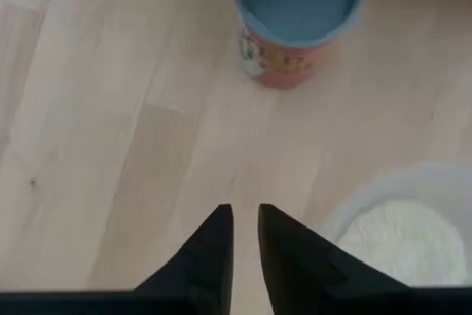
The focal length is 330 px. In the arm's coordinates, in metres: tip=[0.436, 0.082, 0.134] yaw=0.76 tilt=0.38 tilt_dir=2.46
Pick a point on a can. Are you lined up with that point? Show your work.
Can: at (296, 11)
Spot straight below the gripper: (242, 193)
Offset right in the image ≈ 0.024 m
Offset up in the image ≈ 0.095 m
Image right, in the arm's axes = (cos(yaw), sin(yaw)) = (cos(0.76), sin(0.76)) = (0.725, 0.689)
Image up, in the arm's axes = (-sin(yaw), cos(yaw)) = (-0.689, 0.725)
Move = offset right * image right + offset up * image up = 0.024 * (0.725, 0.689) + 0.095 * (-0.689, 0.725) = (-0.048, 0.085) m
Target = tip + move = (0.436, 0.082) + (-0.048, 0.085) = (0.388, 0.167) m
Length of the move = sqrt((-0.048)^2 + 0.085^2) = 0.098 m
Lined up (within 0.02 m)? 0.098 >= 0.02, so no
